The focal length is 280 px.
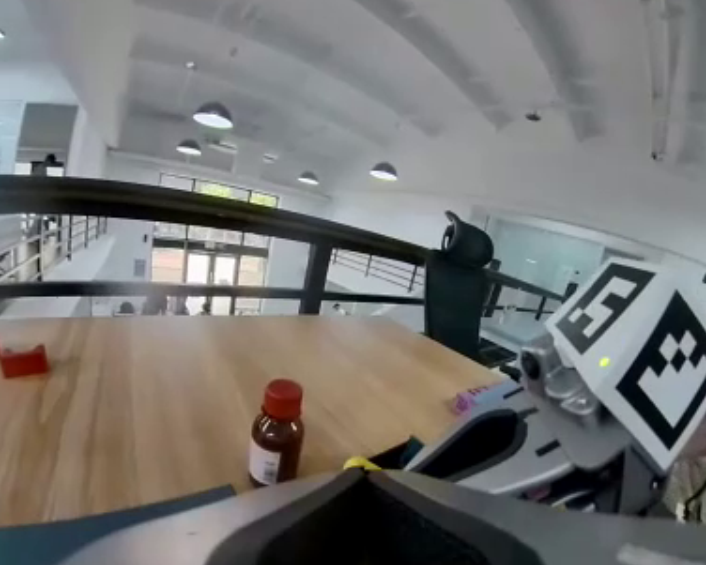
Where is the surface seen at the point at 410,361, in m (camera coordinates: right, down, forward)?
(0.128, 0.173, 0.601)

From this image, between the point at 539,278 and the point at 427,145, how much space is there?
360.6cm

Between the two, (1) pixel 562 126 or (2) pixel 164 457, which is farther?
(1) pixel 562 126

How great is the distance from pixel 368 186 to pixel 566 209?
4.36m

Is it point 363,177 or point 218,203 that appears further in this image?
point 363,177

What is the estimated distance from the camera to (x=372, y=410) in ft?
1.27

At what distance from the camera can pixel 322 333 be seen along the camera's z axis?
2.134ft

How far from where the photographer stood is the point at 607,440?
88mm

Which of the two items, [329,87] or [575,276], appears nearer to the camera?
[575,276]

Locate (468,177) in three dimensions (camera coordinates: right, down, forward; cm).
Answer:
(220.5, -208.1, 522.9)

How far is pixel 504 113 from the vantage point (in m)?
4.25

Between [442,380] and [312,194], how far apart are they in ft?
23.69

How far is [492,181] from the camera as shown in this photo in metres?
4.88

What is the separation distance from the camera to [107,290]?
0.55m

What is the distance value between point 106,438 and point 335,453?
250mm

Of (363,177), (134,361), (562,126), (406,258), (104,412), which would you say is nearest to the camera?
(104,412)

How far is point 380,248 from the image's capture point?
101.7cm

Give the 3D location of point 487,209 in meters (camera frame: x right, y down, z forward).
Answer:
(2.553, -1.460, 5.170)

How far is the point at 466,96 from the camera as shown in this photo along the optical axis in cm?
404.0

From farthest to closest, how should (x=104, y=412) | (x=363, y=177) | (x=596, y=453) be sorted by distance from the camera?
(x=363, y=177)
(x=104, y=412)
(x=596, y=453)

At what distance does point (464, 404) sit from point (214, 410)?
0.38m

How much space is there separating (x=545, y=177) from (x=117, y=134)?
26.106 ft

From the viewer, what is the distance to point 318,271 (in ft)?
2.96
